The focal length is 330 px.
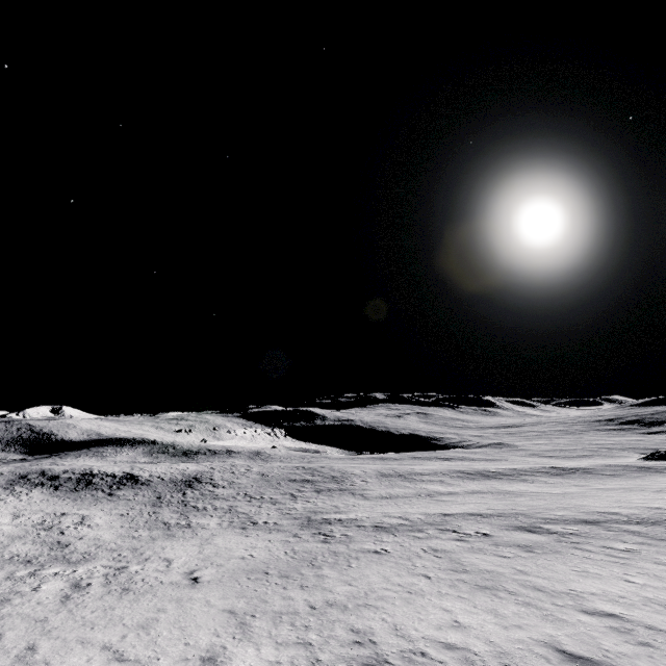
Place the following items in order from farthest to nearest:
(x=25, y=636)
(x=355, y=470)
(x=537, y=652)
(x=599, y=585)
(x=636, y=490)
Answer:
1. (x=355, y=470)
2. (x=636, y=490)
3. (x=599, y=585)
4. (x=25, y=636)
5. (x=537, y=652)

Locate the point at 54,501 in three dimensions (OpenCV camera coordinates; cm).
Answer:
(-3025, 1826, 3619)

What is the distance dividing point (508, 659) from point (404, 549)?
30.5ft

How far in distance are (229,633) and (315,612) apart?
2.53 m

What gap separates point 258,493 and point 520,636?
115 ft

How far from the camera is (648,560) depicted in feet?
41.3

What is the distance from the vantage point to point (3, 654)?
8656mm

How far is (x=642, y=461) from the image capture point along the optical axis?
68.6 meters

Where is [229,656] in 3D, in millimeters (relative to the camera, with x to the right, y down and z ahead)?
(-2490, 7770, 8008)

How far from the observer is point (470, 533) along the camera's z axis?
18.1 m

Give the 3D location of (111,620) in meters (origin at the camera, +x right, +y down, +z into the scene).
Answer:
(-6.95, 9.04, 10.46)

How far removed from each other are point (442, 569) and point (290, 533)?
1189 cm

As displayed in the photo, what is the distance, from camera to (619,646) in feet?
24.6

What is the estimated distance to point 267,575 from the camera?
45.3 ft

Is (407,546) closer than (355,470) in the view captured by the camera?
Yes

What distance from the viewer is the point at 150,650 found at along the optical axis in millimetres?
8484

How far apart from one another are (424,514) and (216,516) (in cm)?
1796

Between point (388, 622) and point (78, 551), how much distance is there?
22237mm

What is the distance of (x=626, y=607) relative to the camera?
923 cm

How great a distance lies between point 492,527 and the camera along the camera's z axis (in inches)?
754

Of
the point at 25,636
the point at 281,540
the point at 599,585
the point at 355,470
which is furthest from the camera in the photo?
the point at 355,470

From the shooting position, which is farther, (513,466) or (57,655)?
(513,466)

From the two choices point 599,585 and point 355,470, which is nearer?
point 599,585
